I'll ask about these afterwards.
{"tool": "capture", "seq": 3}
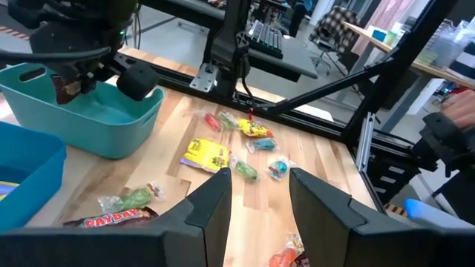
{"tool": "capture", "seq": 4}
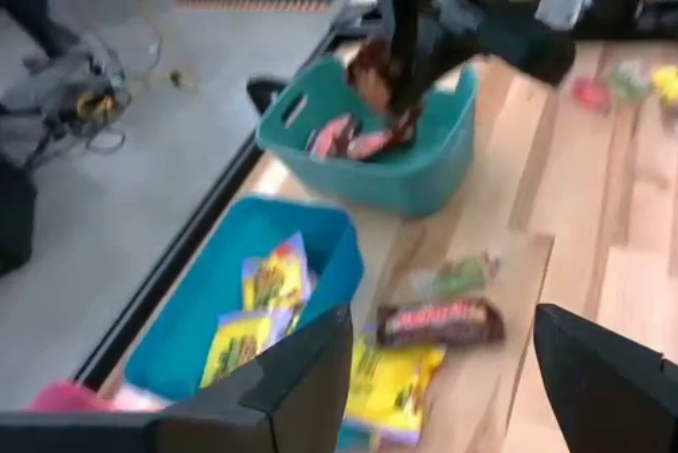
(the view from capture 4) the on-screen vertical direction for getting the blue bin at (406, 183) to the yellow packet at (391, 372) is down
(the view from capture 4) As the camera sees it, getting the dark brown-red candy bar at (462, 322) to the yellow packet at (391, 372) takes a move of 5.4 centimetres to the left, 3.8 centimetres down and 0.2 centimetres forward.
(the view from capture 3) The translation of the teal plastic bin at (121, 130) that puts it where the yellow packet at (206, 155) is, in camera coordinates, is 10.2 centimetres to the right, 4.3 centimetres down and 10.7 centimetres forward.
